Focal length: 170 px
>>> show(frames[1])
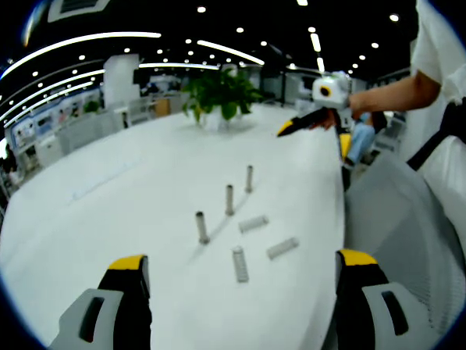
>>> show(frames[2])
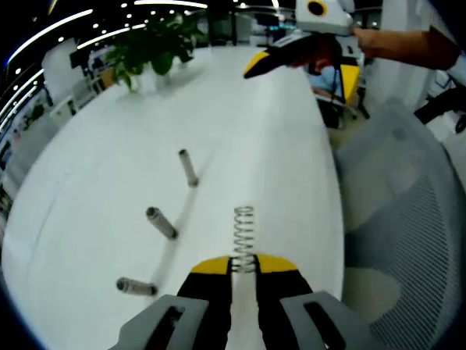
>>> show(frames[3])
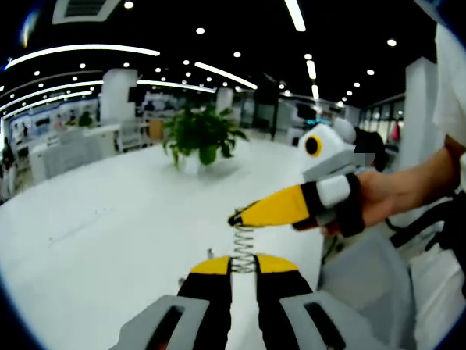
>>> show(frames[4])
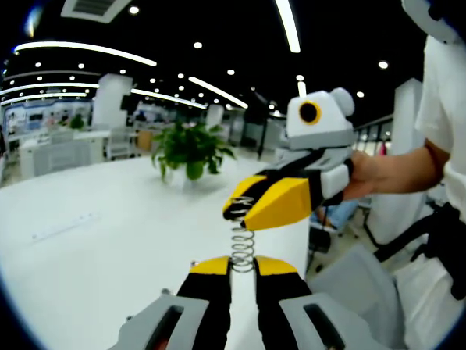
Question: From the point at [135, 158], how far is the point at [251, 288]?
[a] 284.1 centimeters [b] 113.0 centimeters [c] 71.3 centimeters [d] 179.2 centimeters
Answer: [b] 113.0 centimeters

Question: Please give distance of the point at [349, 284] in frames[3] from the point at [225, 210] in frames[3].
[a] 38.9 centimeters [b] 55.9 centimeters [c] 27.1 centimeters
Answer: [a] 38.9 centimeters

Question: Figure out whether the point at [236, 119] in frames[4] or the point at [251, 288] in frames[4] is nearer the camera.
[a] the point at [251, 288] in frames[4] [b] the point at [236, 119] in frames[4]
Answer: [a] the point at [251, 288] in frames[4]

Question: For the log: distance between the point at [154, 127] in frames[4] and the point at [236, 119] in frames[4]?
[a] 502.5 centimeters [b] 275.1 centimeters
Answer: [b] 275.1 centimeters

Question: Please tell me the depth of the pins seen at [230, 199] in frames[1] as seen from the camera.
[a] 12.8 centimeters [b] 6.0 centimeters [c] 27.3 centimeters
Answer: [c] 27.3 centimeters

